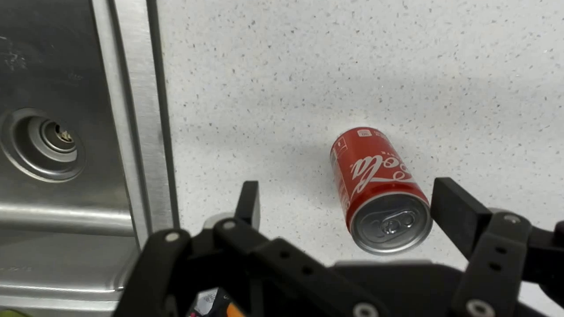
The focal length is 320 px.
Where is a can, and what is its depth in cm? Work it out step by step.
Pixel: (384, 203)
Edges: (339, 199), (414, 180)
Size in pixels = √((414 - 339)² + (199 - 180)²) = 77 px
Actual size ≈ 5.2 cm
Depth = focal length × actual size / size in pixels = 320 × 5.2 / 77 = 21.6 cm
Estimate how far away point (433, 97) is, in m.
0.278
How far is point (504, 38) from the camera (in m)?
0.254
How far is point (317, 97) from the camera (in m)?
0.278
